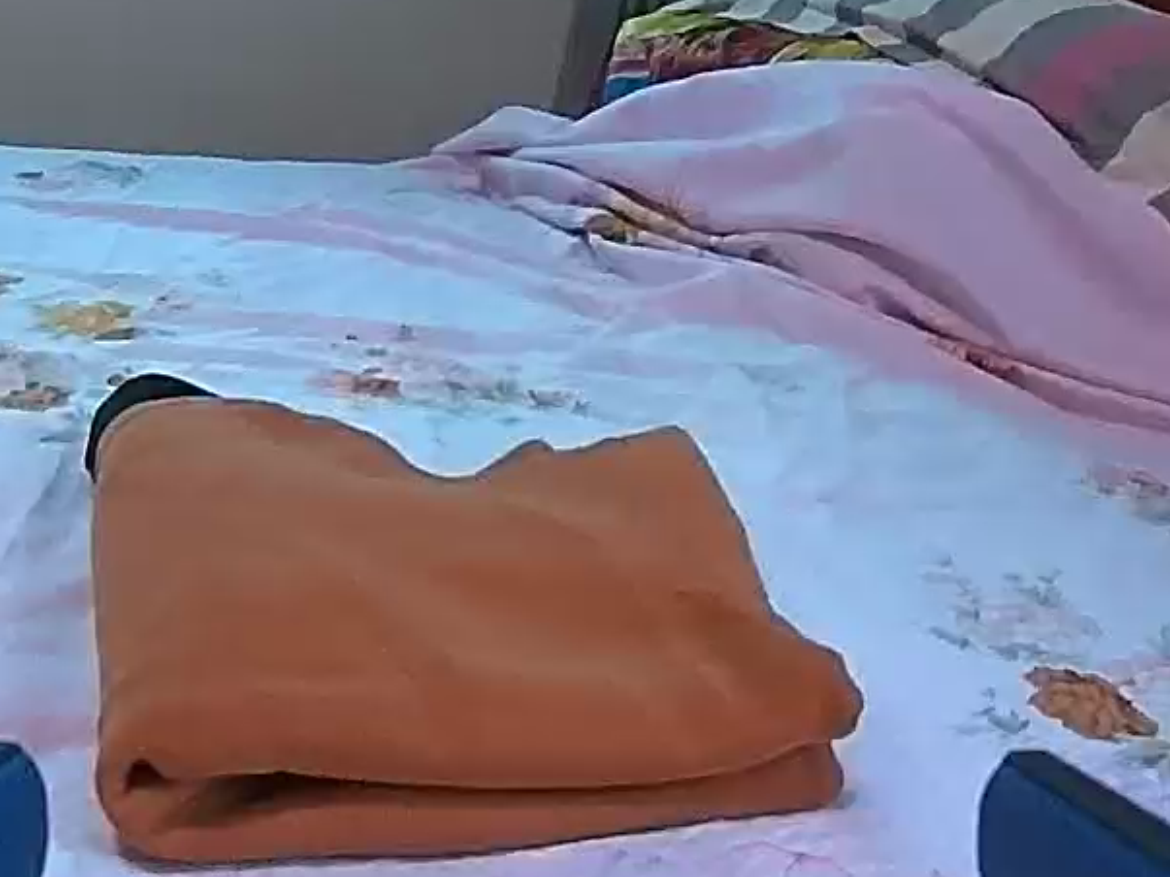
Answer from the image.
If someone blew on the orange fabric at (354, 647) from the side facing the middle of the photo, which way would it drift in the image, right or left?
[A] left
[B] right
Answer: A
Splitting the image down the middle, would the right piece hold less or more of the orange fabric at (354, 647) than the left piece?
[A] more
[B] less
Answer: B
